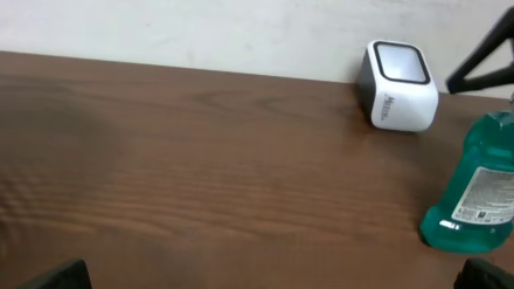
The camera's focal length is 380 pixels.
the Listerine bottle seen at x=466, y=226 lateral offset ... Right 6.7 in.
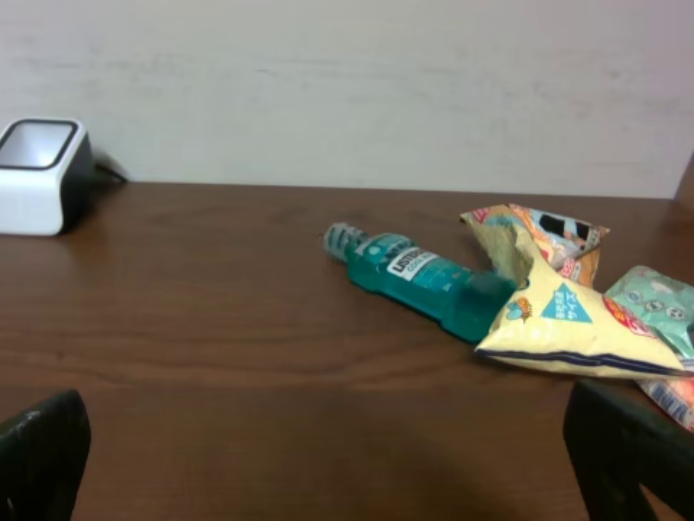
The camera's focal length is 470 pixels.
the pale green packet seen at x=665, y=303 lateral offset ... Right 11.1 in.
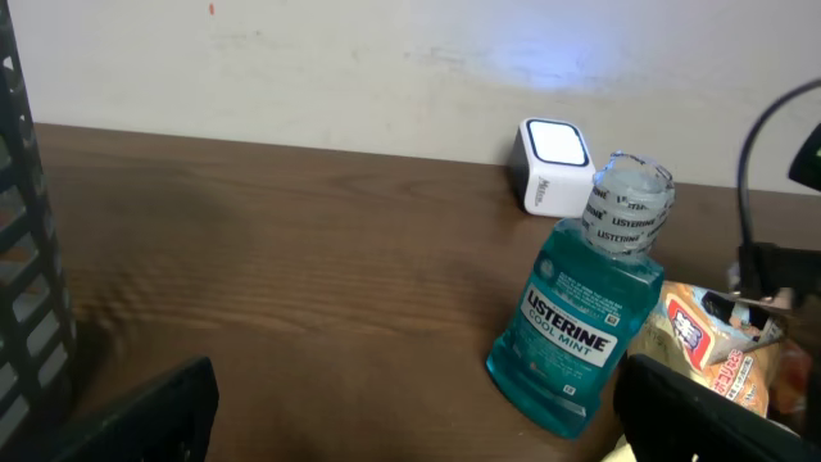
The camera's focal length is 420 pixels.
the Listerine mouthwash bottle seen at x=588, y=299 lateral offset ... Right 3.7 in.
